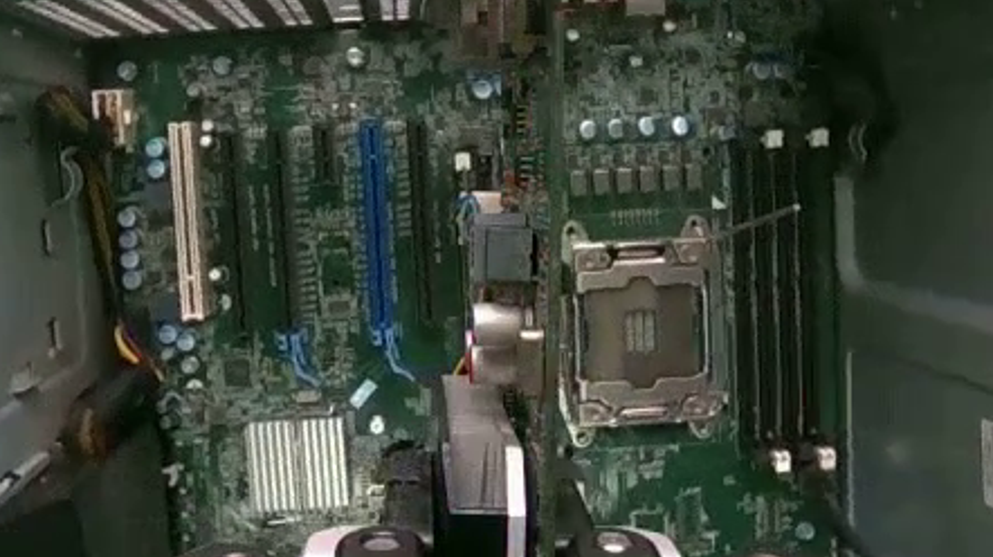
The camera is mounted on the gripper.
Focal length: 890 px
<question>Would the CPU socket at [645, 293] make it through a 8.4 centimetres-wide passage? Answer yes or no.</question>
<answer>yes</answer>
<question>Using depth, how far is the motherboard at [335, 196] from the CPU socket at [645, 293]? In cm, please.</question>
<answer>Measured in 3D, the distance from the motherboard at [335, 196] to the CPU socket at [645, 293] is 14.5 centimetres.</answer>
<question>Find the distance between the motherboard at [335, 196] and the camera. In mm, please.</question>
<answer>Looking through the camera, the motherboard at [335, 196] is about 393 millimetres away.</answer>
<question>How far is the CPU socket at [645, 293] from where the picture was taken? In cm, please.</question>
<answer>From where the picture was taken, the CPU socket at [645, 293] is about 39.8 centimetres away.</answer>
